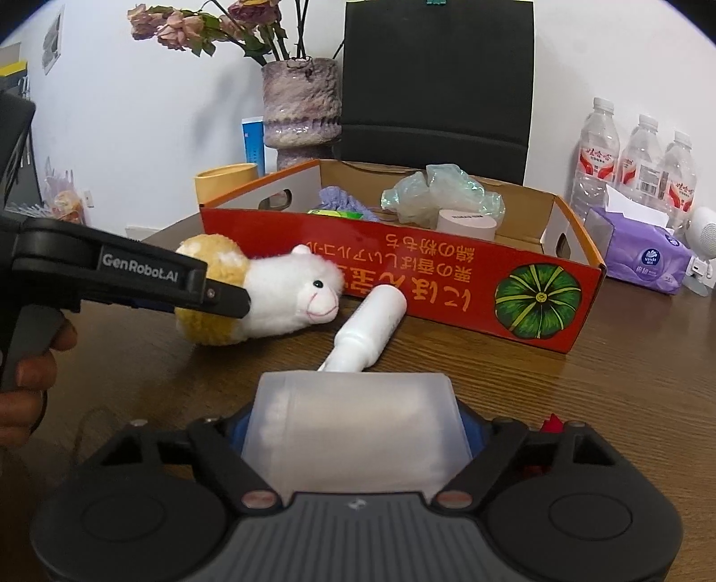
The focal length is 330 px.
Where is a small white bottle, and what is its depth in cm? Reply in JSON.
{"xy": [361, 340], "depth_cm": 18.9}
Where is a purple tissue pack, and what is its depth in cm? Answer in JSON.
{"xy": [640, 253], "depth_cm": 27.9}
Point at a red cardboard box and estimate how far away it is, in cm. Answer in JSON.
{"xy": [528, 285], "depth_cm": 19.3}
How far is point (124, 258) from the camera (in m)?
0.100
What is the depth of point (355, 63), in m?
0.348
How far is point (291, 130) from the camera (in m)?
0.436
